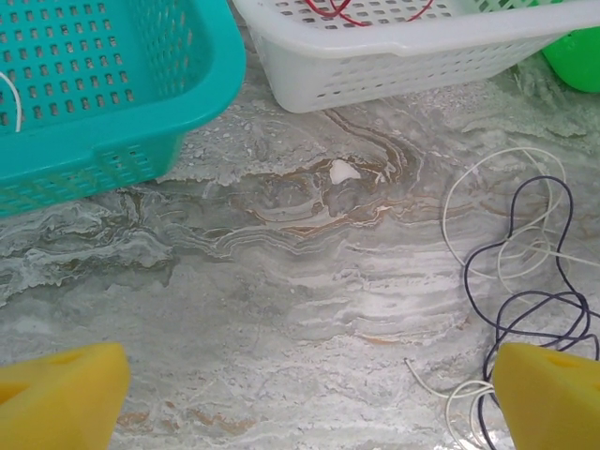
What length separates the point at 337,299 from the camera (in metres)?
0.224

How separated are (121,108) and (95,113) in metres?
0.016

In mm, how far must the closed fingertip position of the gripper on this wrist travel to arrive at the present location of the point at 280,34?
125

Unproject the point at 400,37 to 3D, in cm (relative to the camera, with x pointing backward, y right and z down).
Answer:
(-16.1, 4.2, -8.3)

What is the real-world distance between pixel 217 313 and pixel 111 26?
0.211 meters

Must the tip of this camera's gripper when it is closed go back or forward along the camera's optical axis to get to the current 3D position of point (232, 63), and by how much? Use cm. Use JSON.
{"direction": "forward", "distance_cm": 4.6}

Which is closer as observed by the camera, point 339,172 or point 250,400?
point 250,400

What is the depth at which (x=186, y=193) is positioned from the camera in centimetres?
22.8

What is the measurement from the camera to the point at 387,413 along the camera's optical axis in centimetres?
20.8

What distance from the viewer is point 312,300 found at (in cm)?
22.1

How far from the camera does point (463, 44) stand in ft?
0.560

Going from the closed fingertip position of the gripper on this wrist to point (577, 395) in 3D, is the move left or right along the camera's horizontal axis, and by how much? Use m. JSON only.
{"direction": "right", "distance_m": 0.048}

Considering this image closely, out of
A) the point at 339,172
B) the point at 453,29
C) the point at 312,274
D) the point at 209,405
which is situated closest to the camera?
the point at 453,29

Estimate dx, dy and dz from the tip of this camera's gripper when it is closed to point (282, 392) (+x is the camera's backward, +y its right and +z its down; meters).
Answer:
(-0.108, -0.013, 0.056)

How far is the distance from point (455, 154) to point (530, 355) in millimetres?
222

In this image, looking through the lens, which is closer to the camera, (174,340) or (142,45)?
(174,340)

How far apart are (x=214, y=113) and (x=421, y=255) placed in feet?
0.549

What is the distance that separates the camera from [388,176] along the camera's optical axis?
0.850ft

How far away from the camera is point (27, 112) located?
22.1cm

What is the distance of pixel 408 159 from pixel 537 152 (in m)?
0.116

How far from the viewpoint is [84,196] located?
20.9cm

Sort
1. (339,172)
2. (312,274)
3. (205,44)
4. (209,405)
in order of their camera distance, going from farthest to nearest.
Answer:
(339,172) → (312,274) → (209,405) → (205,44)

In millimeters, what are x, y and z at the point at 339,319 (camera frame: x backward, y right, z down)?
(-220, 21, 56)

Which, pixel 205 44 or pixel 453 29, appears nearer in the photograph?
pixel 205 44

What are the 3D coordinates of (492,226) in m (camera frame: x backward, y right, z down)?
(-0.262, 0.135, 0.001)

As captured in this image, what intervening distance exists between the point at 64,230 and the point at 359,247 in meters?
0.175

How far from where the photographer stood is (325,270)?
0.749 feet
